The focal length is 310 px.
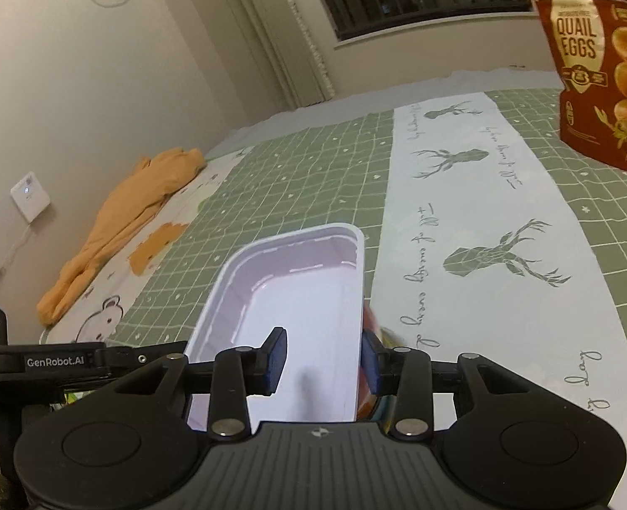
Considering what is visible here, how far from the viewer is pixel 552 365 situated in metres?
0.215

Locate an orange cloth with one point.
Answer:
[120,226]

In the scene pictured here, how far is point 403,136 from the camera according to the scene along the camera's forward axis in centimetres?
70.9

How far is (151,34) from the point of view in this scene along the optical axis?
46.32 inches

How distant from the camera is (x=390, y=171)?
601mm

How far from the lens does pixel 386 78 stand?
6.106 ft

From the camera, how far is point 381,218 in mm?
491

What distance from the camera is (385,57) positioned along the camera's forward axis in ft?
5.816

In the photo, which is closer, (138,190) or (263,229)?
(263,229)

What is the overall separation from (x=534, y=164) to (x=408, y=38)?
174.6cm

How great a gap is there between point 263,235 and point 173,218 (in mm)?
452

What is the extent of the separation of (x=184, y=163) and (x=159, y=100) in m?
0.473

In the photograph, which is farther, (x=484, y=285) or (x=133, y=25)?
(x=133, y=25)

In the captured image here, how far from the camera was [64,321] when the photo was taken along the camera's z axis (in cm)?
71.3

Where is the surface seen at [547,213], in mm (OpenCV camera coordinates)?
(331, -61, 349)

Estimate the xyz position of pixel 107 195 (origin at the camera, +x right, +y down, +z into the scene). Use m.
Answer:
(-0.859, -0.254, 1.085)

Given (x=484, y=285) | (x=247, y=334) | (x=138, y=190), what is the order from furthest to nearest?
(x=138, y=190) > (x=484, y=285) > (x=247, y=334)

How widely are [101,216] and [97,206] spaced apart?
0.144 metres
